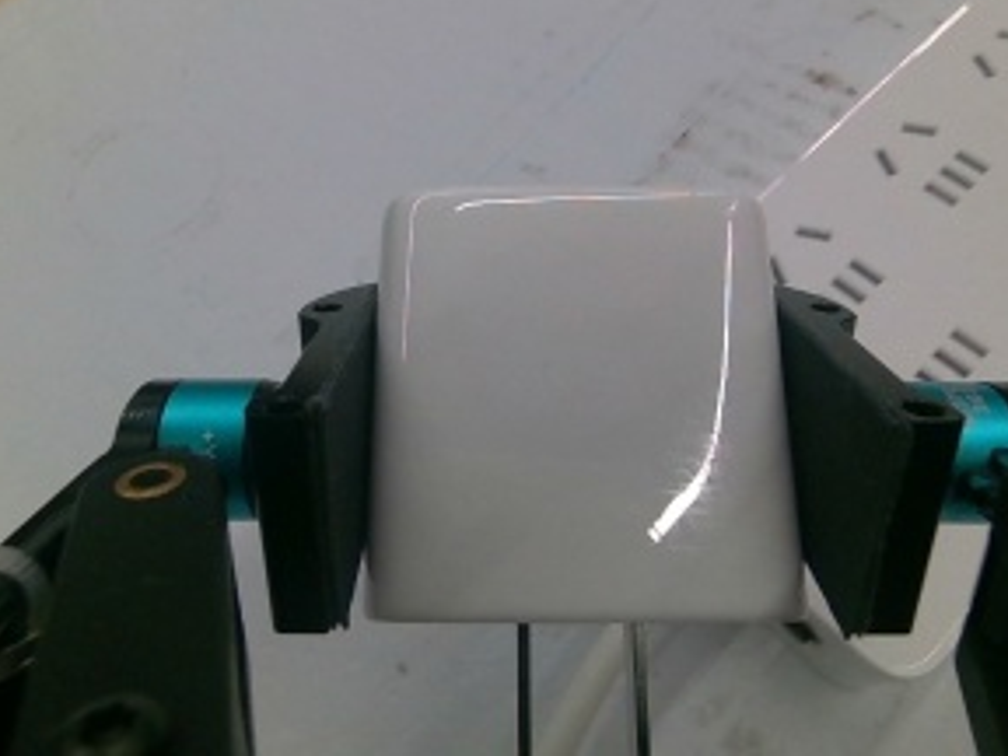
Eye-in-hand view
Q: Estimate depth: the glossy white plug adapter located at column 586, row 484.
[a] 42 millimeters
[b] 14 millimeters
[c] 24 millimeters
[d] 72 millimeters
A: d
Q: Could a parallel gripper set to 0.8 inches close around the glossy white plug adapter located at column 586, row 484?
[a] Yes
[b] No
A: b
